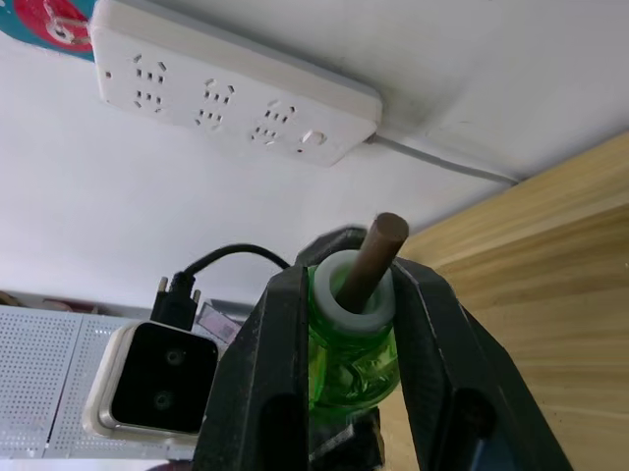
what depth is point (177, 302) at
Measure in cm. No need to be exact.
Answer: 21 centimetres
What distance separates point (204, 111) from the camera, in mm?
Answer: 286 millimetres
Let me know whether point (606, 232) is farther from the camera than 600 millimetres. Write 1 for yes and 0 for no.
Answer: 0
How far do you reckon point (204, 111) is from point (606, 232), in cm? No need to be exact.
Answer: 31 centimetres
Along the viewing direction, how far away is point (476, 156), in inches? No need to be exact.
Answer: 15 inches
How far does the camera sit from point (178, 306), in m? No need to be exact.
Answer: 0.20 metres
